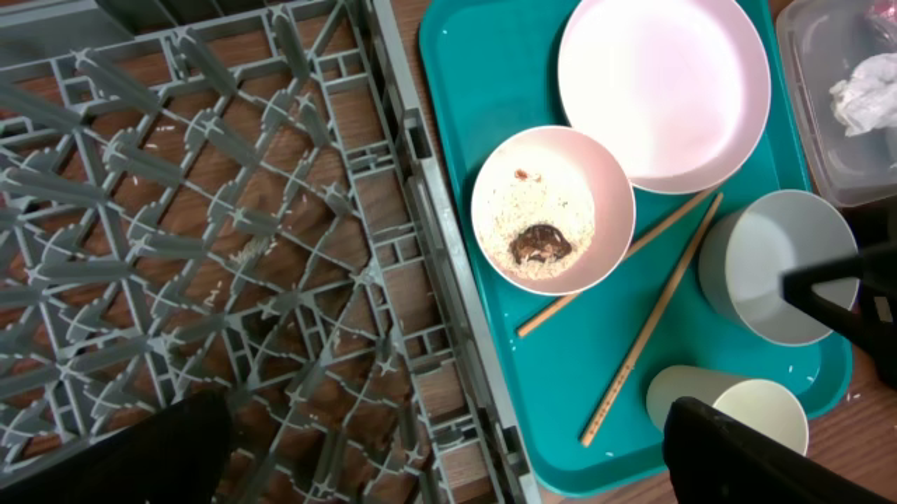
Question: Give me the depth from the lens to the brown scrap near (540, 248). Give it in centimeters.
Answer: 34.0 centimeters

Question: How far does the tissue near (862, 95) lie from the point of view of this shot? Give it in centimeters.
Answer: 39.4 centimeters

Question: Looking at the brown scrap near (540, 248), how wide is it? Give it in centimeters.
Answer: 2.8 centimeters

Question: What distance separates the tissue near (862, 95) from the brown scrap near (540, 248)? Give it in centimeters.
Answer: 32.7 centimeters

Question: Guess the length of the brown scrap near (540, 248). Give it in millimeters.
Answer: 44 millimeters

